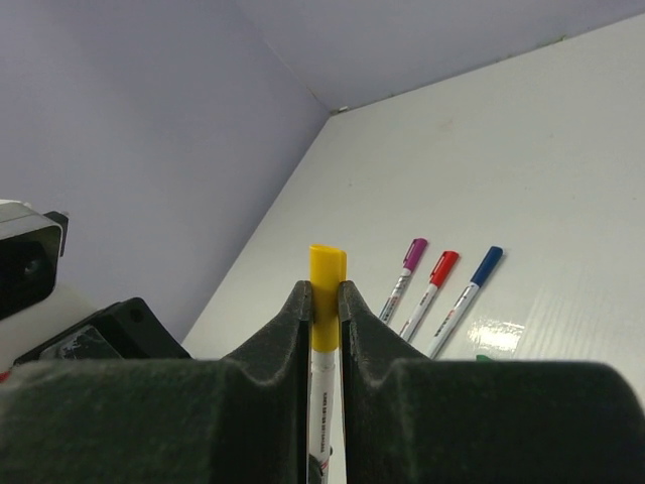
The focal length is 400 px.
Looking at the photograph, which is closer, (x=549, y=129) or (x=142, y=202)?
(x=549, y=129)

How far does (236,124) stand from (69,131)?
0.295m

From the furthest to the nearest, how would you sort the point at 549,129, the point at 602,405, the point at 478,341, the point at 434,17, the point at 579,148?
the point at 434,17
the point at 549,129
the point at 579,148
the point at 478,341
the point at 602,405

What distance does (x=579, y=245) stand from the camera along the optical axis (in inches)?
12.80

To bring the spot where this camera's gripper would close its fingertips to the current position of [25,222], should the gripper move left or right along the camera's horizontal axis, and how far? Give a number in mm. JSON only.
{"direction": "left", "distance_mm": 122}

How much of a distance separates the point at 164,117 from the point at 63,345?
658mm

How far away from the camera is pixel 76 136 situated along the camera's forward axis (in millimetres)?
642

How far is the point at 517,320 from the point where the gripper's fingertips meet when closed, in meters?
0.239

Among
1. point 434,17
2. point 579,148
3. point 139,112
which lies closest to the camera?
point 579,148

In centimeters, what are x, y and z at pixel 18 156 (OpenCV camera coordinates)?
(-47.7, -13.9, 60.1)

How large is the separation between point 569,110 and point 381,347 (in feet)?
1.478

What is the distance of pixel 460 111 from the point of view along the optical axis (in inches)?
22.13

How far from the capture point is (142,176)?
2.322ft

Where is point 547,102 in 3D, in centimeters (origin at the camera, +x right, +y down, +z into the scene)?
(25.2, -16.7, 45.2)

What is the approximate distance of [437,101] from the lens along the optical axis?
2.041 ft

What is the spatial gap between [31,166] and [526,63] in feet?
2.443

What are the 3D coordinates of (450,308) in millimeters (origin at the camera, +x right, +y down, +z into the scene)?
(116, 58, 377)

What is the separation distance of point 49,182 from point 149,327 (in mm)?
582

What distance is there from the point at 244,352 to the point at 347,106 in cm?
87.5

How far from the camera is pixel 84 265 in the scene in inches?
26.17

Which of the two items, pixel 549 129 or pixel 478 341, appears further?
pixel 549 129

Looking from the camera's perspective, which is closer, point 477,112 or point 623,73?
point 623,73

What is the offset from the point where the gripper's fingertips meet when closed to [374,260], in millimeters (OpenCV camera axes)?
(58, 1, 347)

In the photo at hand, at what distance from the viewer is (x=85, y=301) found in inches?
7.66

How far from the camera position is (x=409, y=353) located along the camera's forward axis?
8.1 centimetres

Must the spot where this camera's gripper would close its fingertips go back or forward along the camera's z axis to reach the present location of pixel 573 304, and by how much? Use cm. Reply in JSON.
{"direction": "forward", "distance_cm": 15.2}

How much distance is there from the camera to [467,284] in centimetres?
38.0
